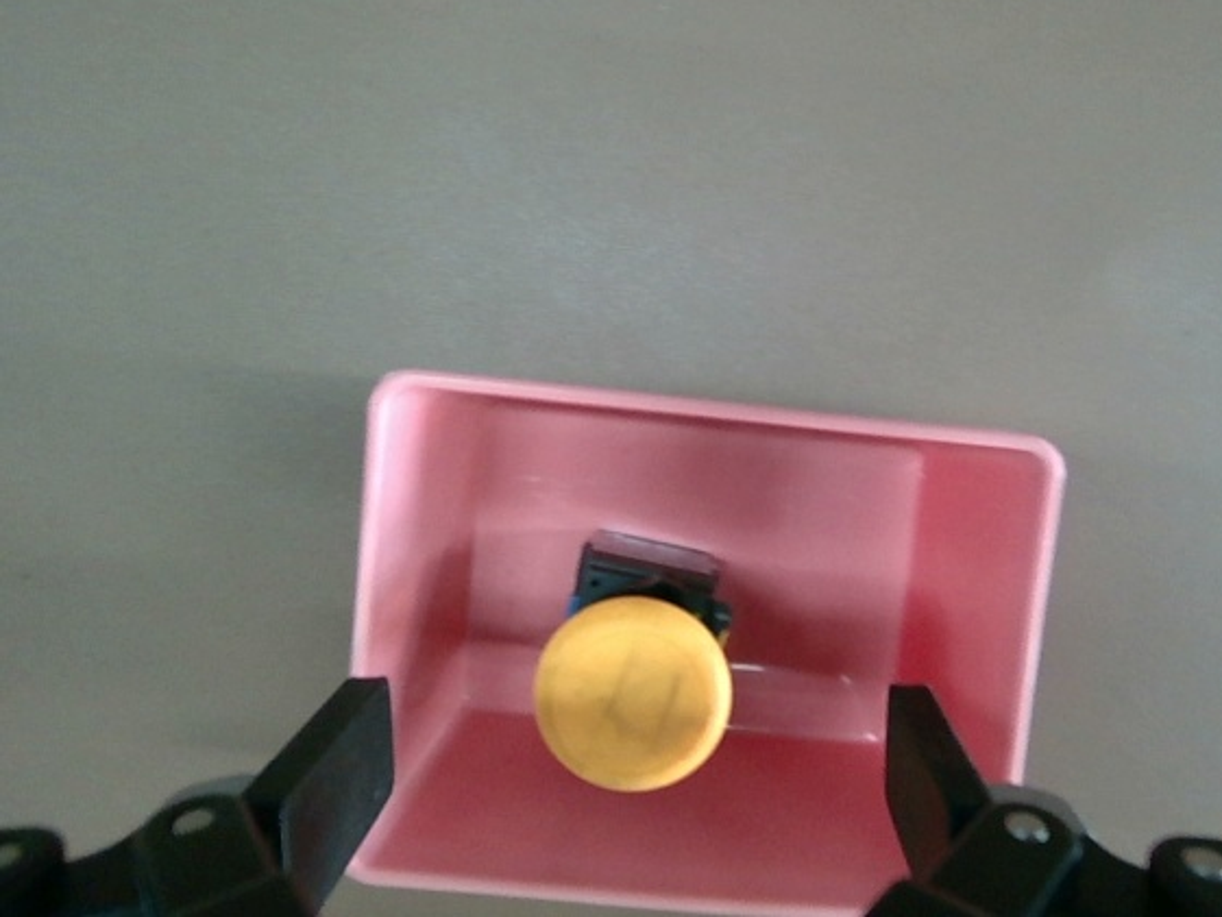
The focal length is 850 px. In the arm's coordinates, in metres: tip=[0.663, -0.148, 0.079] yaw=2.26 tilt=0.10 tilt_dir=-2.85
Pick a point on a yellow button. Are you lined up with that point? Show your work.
Yellow button: pixel (634, 691)
Spot straight below the gripper: (647, 704)
Error right in the picture ≈ -0.002 m
Error up in the picture ≈ 0.003 m
Picture right, in the arm's axes = (cos(yaw), sin(yaw)) = (cos(2.26), sin(2.26)) = (-0.636, 0.772)
Picture up, in the arm's axes = (-sin(yaw), cos(yaw)) = (-0.772, -0.636)
Move = error right × picture right + error up × picture up = -0.002 × (-0.636, 0.772) + 0.003 × (-0.772, -0.636) = (-0.001, -0.003) m
New position = tip + move = (0.663, -0.148) + (-0.001, -0.003) = (0.662, -0.151) m
Distance to move = √((-0.001)² + (-0.003)²) = 0.003 m
Lined up (within 0.02 m)? 0.003 < 0.02, so yes
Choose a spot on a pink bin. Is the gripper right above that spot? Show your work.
Pink bin: pixel (700, 408)
Spot straight below the gripper: (647, 704)
Error right in the picture ≈ 0.012 m
Error up in the picture ≈ 0.057 m
Picture right, in the arm's axes = (cos(yaw), sin(yaw)) = (cos(2.26), sin(2.26)) = (-0.636, 0.772)
Picture up, in the arm's axes = (-sin(yaw), cos(yaw)) = (-0.772, -0.636)
Move = error right × picture right + error up × picture up = 0.012 × (-0.636, 0.772) + 0.057 × (-0.772, -0.636) = (-0.052, -0.027) m
New position = tip + move = (0.663, -0.148) + (-0.052, -0.027) = (0.611, -0.175) m
Distance to move = √((-0.052)² + (-0.027)²) = 0.059 m
Lined up (within 0.02 m)? 0.059 ≥ 0.02, so no
